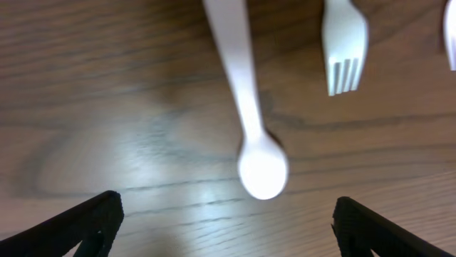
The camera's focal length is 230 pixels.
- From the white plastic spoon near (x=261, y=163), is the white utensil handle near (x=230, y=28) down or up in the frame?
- Up.
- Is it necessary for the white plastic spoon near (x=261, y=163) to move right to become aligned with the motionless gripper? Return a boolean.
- False
